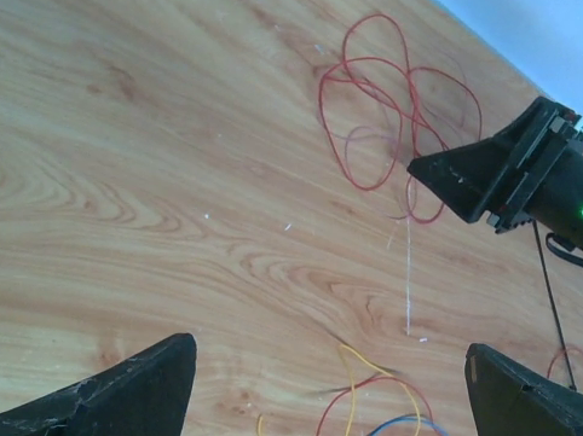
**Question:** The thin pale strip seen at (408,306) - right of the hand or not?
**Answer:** yes

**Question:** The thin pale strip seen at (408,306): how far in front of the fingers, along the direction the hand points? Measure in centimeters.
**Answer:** 18.4 cm

